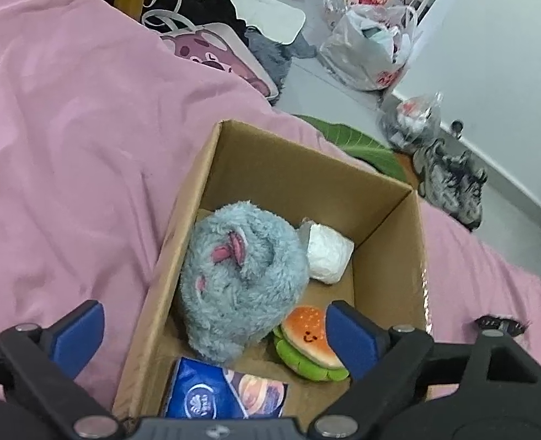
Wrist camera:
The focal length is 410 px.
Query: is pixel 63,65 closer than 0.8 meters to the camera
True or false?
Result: true
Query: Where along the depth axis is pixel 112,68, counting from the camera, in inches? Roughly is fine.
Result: 14
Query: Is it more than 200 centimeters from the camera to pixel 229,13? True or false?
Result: false
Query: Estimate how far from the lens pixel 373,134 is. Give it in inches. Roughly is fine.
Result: 49
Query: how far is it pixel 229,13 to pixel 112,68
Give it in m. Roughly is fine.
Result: 0.93
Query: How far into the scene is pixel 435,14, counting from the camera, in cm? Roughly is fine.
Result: 113
